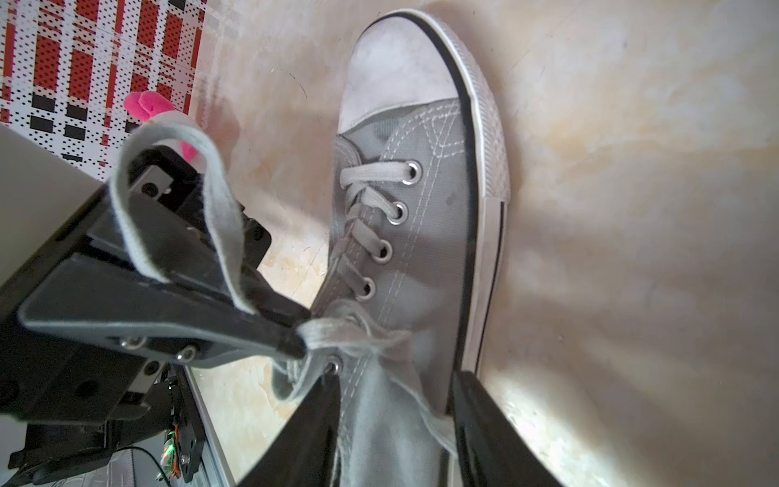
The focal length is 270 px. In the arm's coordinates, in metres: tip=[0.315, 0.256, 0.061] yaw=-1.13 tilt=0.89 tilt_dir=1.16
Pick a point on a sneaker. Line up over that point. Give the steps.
Sneaker: pixel (420, 191)
Where the gripper would land: (422, 381)
Offset right in the image ≈ 0.005 m
Offset up in the image ≈ 0.071 m
Image right, in the arm's axes = (cos(yaw), sin(yaw)) = (cos(-1.13), sin(-1.13)) = (0.427, -0.904)
Image up, in the arm's axes = (-sin(yaw), cos(yaw)) = (0.904, 0.427)
Move = offset right × image right + offset up × image up = 0.005 × (0.427, -0.904) + 0.071 × (0.904, 0.427) = (0.066, 0.026) m
Goal = tip + move = (0.315, 0.256) + (0.066, 0.026) = (0.381, 0.282) m
Length of the move = √(0.066² + 0.026²) = 0.071 m
Lined up before the move (within 0.02 m)? 0.071 ≥ 0.02, so no
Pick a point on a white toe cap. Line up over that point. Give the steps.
White toe cap: pixel (399, 75)
Where the gripper would land: (422, 381)
Offset right in the image ≈ -0.001 m
Offset up in the image ≈ 0.119 m
Image right, in the arm's axes = (cos(yaw), sin(yaw)) = (cos(-1.13), sin(-1.13)) = (0.427, -0.904)
Image up, in the arm's axes = (-sin(yaw), cos(yaw)) = (0.904, 0.427)
Move = offset right × image right + offset up × image up = -0.001 × (0.427, -0.904) + 0.119 × (0.904, 0.427) = (0.107, 0.052) m
Goal = tip + move = (0.315, 0.256) + (0.107, 0.052) = (0.422, 0.308) m
Length of the move = √(0.107² + 0.052²) = 0.119 m
Lined up before the move (within 0.02 m)? 0.119 ≥ 0.02, so no
